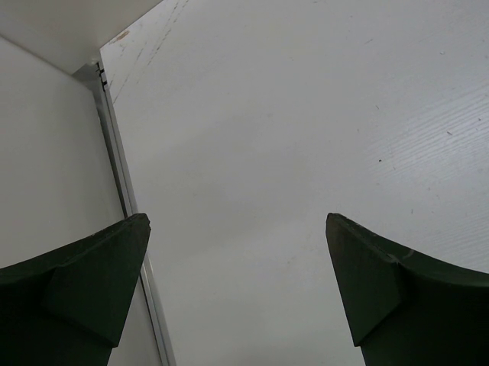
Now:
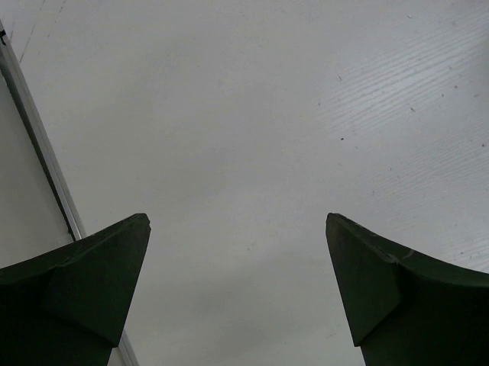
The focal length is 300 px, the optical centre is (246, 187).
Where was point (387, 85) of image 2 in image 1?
[423, 112]
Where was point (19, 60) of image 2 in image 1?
[113, 101]
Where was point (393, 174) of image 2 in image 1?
[432, 194]
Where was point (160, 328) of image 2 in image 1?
[201, 336]
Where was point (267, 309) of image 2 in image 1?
[304, 324]
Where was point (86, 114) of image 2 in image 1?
[158, 141]
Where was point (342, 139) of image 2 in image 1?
[380, 160]
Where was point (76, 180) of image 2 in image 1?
[143, 195]
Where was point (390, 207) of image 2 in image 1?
[429, 225]
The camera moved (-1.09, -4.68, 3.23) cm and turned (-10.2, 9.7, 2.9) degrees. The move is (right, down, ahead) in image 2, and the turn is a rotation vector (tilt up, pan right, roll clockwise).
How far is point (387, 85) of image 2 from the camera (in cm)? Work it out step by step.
Same point in image 1: (423, 112)
Lens distortion: small
Without the rotation = (423, 112) rotated by (10.2, -9.7, -2.9) degrees = (364, 53)
Parallax in y = 53 - 85 = -32 px
Pixels from centre = 53 - 187 = -134 px
Depth = (focal length * move down - pixels from centre * move ahead) / parallax = (300 * (-4.68) - (-134) * 3.23) / (-32) = (-1404 - (-432.82)) / (-32) = -971.18 / (-32) = 30.3 cm
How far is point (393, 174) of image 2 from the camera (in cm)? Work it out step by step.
Same point in image 1: (432, 194)
Lens distortion: small
Without the rotation = (432, 194) rotated by (10.2, -9.7, -2.9) degrees = (369, 134)
Parallax in y = 134 - 174 = -40 px
Pixels from centre = 134 - 187 = -53 px
Depth = (focal length * move down - pixels from centre * move ahead) / parallax = (300 * (-4.68) - (-53) * 3.23) / (-40) = (-1404 - (-171.19)) / (-40) = -1232.81 / (-40) = 30.8 cm
